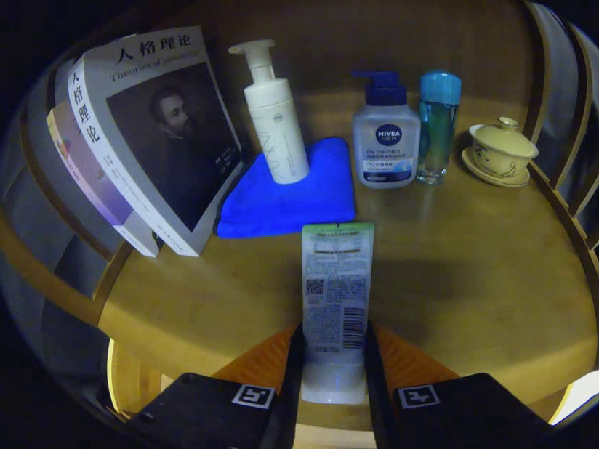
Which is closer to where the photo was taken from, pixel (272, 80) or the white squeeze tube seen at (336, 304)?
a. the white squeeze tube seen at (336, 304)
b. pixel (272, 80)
a

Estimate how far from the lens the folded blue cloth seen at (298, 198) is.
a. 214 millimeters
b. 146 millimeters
a

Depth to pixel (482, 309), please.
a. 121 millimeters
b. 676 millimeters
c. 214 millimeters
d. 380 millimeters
a

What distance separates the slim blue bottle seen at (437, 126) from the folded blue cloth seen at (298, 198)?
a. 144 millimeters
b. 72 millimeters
a

